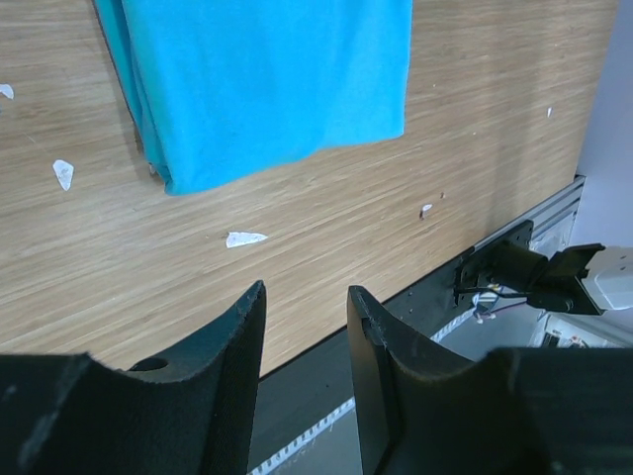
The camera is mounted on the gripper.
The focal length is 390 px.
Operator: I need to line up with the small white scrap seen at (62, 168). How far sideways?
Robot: left 0.13 m
